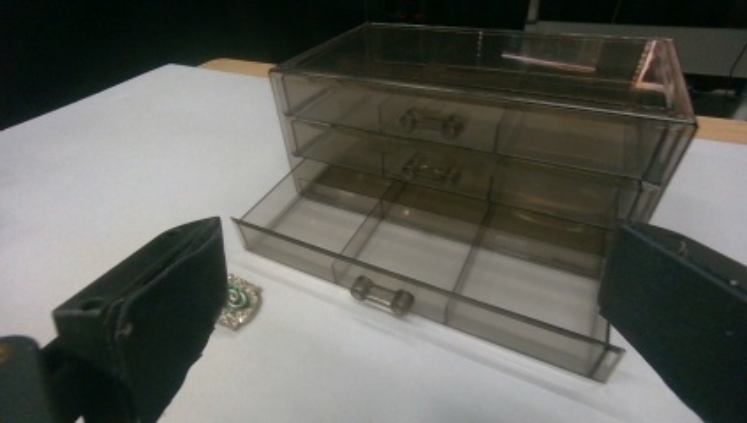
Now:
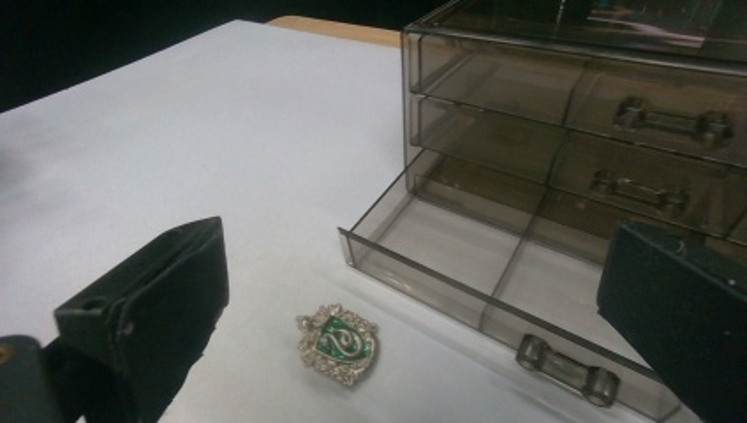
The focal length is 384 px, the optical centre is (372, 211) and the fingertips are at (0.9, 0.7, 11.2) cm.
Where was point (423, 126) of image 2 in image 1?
[300, 140]
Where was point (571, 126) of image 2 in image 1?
[384, 131]
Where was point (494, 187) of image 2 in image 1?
[355, 183]
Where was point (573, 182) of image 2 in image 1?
[397, 171]
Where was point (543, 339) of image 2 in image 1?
[369, 278]
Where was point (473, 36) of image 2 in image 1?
[324, 74]
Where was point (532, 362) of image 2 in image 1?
[359, 293]
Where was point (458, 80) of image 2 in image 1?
[328, 106]
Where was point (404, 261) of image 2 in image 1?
[279, 237]
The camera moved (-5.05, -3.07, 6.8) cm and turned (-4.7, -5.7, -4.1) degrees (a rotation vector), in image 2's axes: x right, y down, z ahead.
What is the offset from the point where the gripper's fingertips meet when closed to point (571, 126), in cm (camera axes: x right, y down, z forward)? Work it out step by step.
Same point in image 1: (384, 131)
Lens distortion: small
Corrected for the turn = (384, 131) rotated by (4.7, 5.7, 4.1) degrees = (430, 99)
Shift in x = 430 - 571 = -141 px
Pixels from centre = 430 - 372 = 58 px
Depth = (focal length · move right - pixels from centre · move ahead) / shift = (384 · (-5.05) - 58 · 6.8) / (-141) = (-1939.2 - 394.4) / (-141) = -2333.6 / (-141) = 16.6 cm
Right of the camera = (x - centre x) · depth / focal length = (571 - 372) · 16.6 / 384 = 8.6 cm
Down from the camera = (y - centre y) · depth / focal length = (126 - 211) · 16.6 / 384 = -3.7 cm
From the fingertips = (right, down, depth) - fingertips = (8.6, -3.7, 16.6) - (0.9, 0.7, 11.2) = (7.7, -4.4, 5.4) cm
If I closed now, would that point be between the fingertips? no
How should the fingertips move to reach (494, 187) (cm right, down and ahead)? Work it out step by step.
Same point in image 1: (355, 183)
Lens distortion: small
Corrected for the turn = (355, 183) rotated by (4.7, 5.7, 4.1) degrees = (396, 151)
Shift in x = 396 - 494 = -98 px
Pixels from centre = 396 - 372 = 24 px
Depth = (focal length · move right - pixels from centre · move ahead) / shift = (384 · (-5.05) - 24 · 6.8) / (-98) = (-1939.2 - 163.2) / (-98) = -2102.4 / (-98) = 21.5 cm
Right of the camera = (x - centre x) · depth / focal length = (494 - 372) · 21.5 / 384 = 6.8 cm
Down from the camera = (y - centre y) · depth / focal length = (187 - 211) · 21.5 / 384 = -1.3 cm
From the fingertips = (right, down, depth) - fingertips = (6.8, -1.3, 21.5) - (0.9, 0.7, 11.2) = (5.9, -2.0, 10.3) cm
If I closed now, would that point be between the fingertips? no
